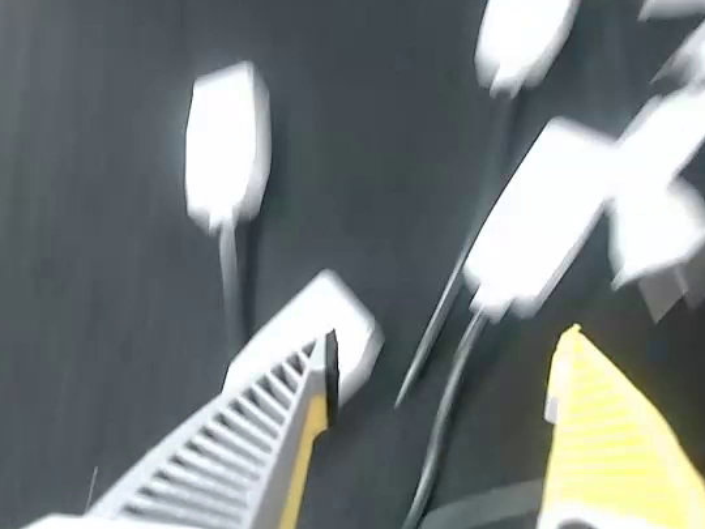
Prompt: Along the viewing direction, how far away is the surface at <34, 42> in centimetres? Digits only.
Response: 37.2

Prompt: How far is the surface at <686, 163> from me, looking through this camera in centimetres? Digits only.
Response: 22.2

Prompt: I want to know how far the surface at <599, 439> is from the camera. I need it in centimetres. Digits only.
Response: 10.0

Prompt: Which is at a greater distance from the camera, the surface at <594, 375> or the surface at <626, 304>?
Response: surface at <626, 304>

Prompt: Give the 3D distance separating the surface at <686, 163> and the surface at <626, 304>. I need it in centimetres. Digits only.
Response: 6.2

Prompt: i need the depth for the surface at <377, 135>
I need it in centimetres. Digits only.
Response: 26.7

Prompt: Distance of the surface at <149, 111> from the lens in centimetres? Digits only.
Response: 31.6

